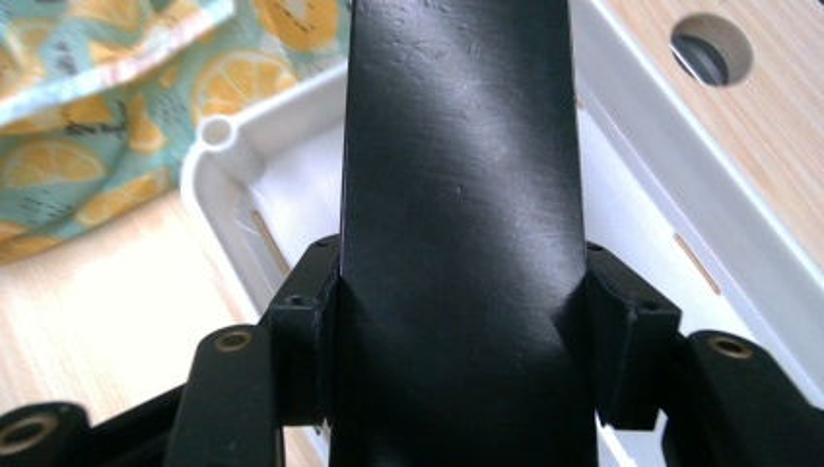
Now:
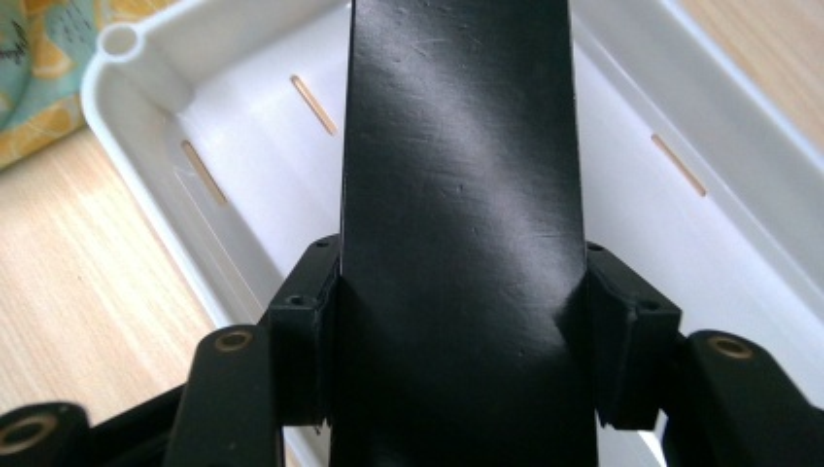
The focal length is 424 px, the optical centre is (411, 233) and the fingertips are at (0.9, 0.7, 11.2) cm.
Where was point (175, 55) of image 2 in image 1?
[257, 138]
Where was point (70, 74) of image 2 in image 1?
[163, 150]
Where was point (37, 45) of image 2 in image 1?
[135, 121]
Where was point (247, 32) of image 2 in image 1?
[320, 117]
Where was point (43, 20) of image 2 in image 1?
[143, 99]
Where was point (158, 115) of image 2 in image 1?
[233, 188]
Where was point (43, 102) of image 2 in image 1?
[136, 172]
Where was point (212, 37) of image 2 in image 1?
[291, 124]
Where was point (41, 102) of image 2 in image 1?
[134, 172]
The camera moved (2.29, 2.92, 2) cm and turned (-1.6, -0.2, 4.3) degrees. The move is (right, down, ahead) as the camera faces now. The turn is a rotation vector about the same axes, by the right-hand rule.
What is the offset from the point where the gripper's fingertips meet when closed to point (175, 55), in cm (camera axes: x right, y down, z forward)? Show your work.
Match in image 1: (257, 138)
Lens distortion: small
Corrected for the turn = (257, 138) rotated by (1.6, 0.2, -4.3) degrees = (251, 137)
Shift in y = 137 - 55 = 82 px
Pixels from centre = 137 - 233 = -96 px
Depth = (focal length * move down - pixels from centre * move ahead) / shift = (424 * 2.92 - (-96) * 2) / 82 = (1238.08 - (-192)) / 82 = 1430.08 / 82 = 17.4 cm
Right of the camera = (x - centre x) * depth / focal length = (175 - 411) * 17.4 / 424 = -9.7 cm
Down from the camera = (y - centre y) * depth / focal length = (55 - 233) * 17.4 / 424 = -7.3 cm
Offset = (right, down, depth) - fingertips = (-9.7, -7.3, 17.4) - (0.9, 0.7, 11.2) = (-10.6, -8.0, 6.2) cm
Between the fingers? no
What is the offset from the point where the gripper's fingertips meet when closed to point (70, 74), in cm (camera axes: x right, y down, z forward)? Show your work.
Match in image 1: (163, 150)
Lens distortion: small
Corrected for the turn = (163, 150) rotated by (1.6, 0.2, -4.3) degrees = (158, 157)
Shift in x = 158 - 70 = 88 px
Pixels from centre = 158 - 411 = -253 px
Depth = (focal length * move right - pixels from centre * move ahead) / shift = (424 * 2.29 - (-253) * 2) / 88 = (970.96 - (-506)) / 88 = 1476.96 / 88 = 16.8 cm
Right of the camera = (x - centre x) * depth / focal length = (70 - 411) * 16.8 / 424 = -13.5 cm
Down from the camera = (y - centre y) * depth / focal length = (74 - 233) * 16.8 / 424 = -6.3 cm
Offset = (right, down, depth) - fingertips = (-13.5, -6.3, 16.8) - (0.9, 0.7, 11.2) = (-14.4, -7.0, 5.6) cm
Between the fingers? no
